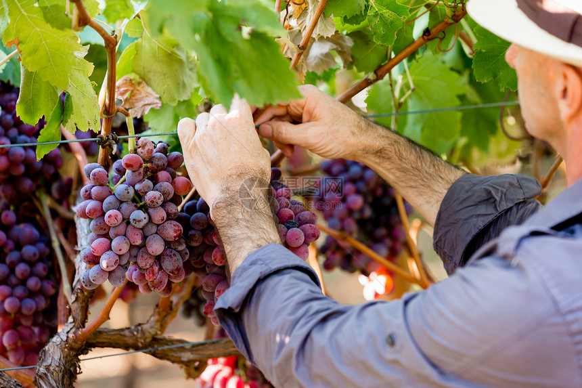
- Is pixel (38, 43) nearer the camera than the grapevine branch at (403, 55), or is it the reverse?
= pixel (38, 43)
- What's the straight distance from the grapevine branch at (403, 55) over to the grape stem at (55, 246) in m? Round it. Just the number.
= 0.52
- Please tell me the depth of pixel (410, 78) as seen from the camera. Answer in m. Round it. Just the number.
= 1.10
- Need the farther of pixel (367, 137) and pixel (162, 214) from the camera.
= pixel (367, 137)
